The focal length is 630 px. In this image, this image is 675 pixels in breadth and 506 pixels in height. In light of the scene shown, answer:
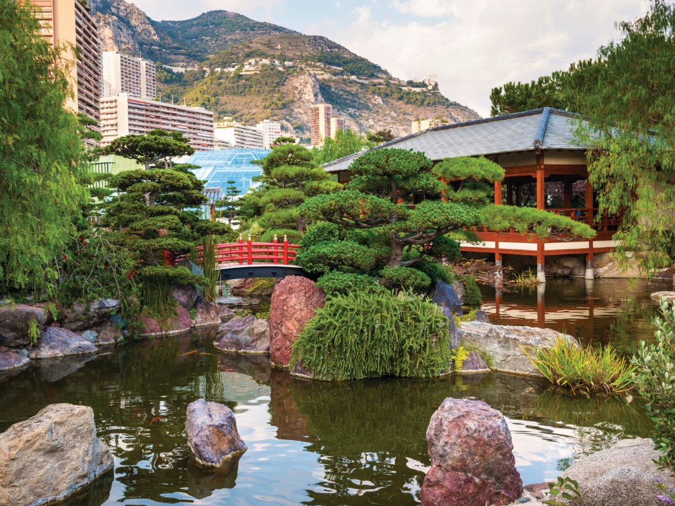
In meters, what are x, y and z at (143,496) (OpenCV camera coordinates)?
(-2.00, 2.52, 6.43)

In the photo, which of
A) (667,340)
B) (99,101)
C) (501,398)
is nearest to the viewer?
(667,340)

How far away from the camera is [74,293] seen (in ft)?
44.3

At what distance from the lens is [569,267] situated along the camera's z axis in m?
23.0

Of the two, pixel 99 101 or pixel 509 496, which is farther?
pixel 99 101

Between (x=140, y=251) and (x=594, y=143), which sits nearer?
(x=140, y=251)

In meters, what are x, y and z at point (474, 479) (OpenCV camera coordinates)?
(1.27, 2.11, 5.92)

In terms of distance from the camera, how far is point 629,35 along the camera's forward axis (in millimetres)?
15738

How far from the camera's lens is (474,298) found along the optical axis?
16.2m

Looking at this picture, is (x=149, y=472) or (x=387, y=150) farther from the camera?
(x=387, y=150)

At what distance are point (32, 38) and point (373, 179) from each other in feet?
22.7

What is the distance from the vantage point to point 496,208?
17.6 metres

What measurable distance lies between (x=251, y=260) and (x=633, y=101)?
1071 centimetres

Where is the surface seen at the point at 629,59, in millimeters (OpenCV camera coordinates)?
(7068, -4692, 15459)

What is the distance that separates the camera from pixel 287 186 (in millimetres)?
21672

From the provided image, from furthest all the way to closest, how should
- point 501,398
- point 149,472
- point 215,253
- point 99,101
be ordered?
point 99,101, point 215,253, point 501,398, point 149,472

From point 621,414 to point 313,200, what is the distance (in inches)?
250

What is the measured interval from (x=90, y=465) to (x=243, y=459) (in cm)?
172

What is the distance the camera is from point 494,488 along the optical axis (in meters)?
5.92

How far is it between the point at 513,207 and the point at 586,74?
4.38 meters

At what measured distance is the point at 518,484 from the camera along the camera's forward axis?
6.04m

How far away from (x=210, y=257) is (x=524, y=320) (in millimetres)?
8292

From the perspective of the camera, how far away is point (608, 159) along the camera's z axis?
1707cm
